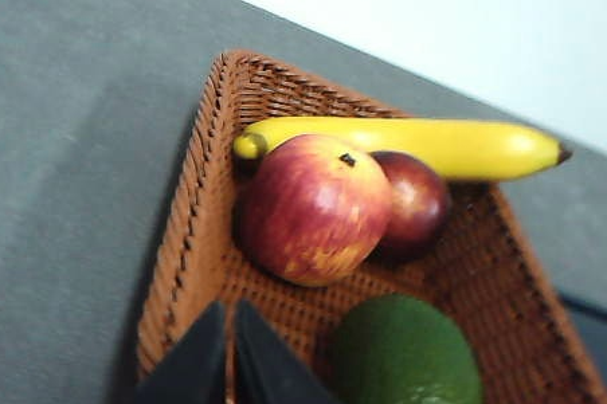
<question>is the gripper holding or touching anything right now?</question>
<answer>No, the gripper doesn't appear to be holding anything.</answer>
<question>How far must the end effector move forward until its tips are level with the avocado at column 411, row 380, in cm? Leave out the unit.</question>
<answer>7.5</answer>
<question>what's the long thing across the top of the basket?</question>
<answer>It's a yellow banana.</answer>
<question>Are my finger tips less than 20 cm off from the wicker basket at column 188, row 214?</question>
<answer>Yes.</answer>
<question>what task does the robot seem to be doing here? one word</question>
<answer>Picking</answer>
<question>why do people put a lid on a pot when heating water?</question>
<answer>The lid traps heat so the water boils faster.</answer>
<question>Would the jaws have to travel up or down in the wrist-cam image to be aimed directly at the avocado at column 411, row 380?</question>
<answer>down</answer>
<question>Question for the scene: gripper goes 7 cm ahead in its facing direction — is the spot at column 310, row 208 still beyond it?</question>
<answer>Yes.</answer>
